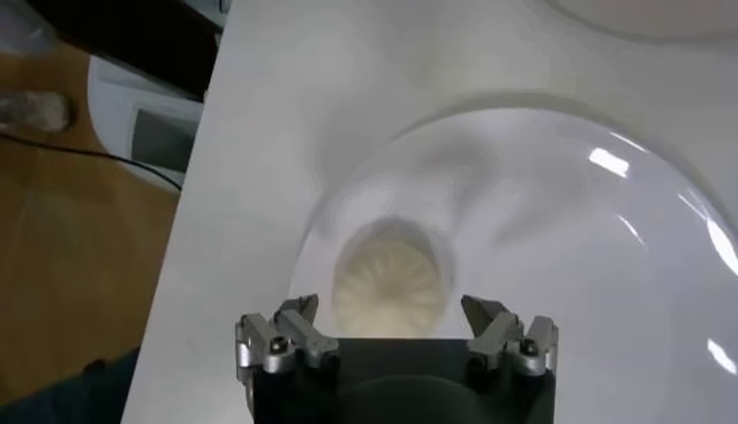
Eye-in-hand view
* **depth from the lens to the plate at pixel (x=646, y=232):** 10.4 in
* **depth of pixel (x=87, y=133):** 46.5 in
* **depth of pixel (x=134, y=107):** 34.9 in
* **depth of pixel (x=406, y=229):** 11.1 in
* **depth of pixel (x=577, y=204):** 10.7 in
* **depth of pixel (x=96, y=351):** 44.7 in
